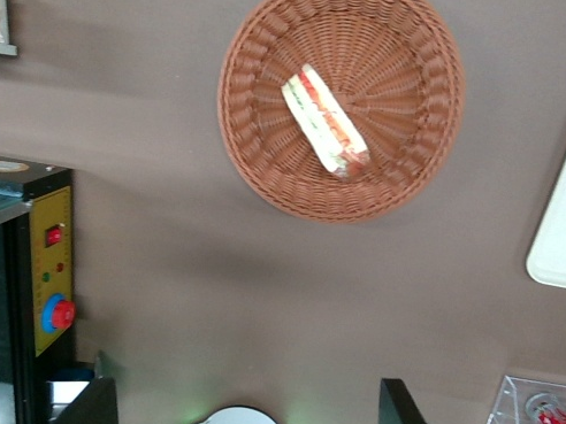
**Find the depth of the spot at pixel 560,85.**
0.567 m

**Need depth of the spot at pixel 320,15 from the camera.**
0.559 m

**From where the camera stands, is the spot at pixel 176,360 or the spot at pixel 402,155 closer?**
the spot at pixel 402,155

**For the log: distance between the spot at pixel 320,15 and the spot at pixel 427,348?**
0.500 m

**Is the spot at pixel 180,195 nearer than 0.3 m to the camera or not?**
no

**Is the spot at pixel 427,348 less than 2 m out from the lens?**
yes

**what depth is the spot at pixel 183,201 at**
0.652 m

